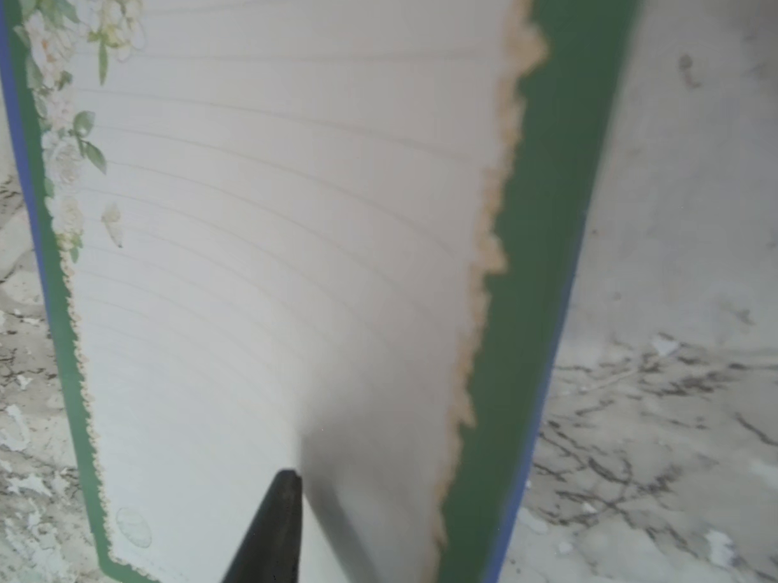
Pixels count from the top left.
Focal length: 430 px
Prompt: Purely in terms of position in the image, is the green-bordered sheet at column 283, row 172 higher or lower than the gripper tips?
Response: higher

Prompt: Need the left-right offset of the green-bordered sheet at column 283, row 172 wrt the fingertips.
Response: left 1.5cm

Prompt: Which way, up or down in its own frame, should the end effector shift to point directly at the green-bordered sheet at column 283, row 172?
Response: up

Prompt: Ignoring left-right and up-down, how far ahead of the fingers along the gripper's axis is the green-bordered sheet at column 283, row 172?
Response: 4.6cm

